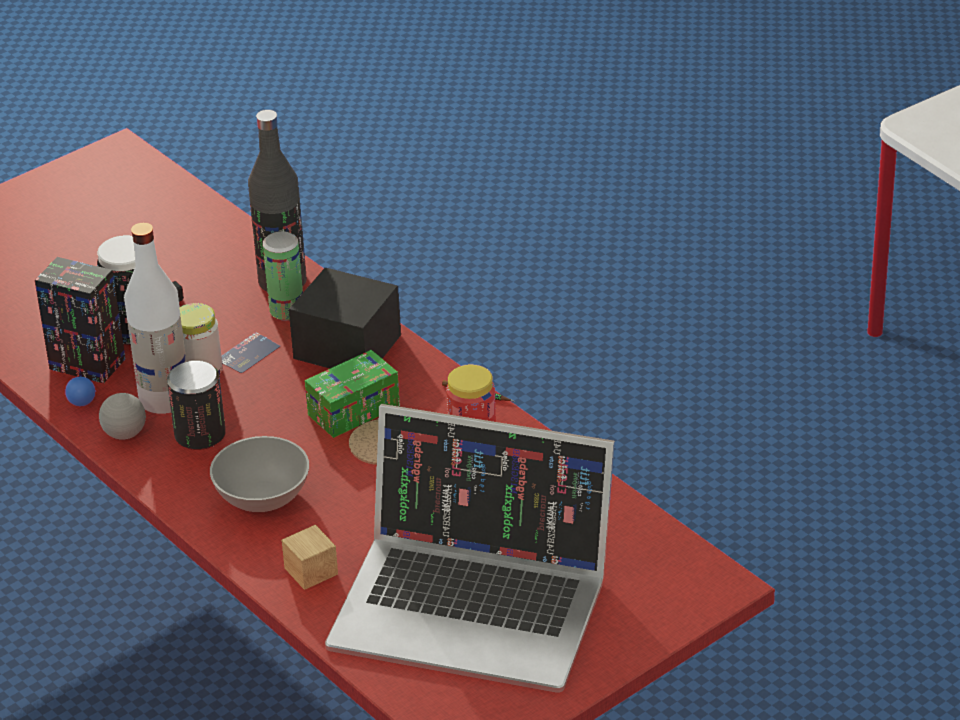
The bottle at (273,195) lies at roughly 3.90 m from the camera.
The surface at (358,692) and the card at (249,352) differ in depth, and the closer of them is the surface at (358,692).
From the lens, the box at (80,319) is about 3.79 m away.
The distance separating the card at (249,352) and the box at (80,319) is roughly 0.26 m.
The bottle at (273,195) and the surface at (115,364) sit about 0.35 m from each other.
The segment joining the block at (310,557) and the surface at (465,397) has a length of 0.33 m.
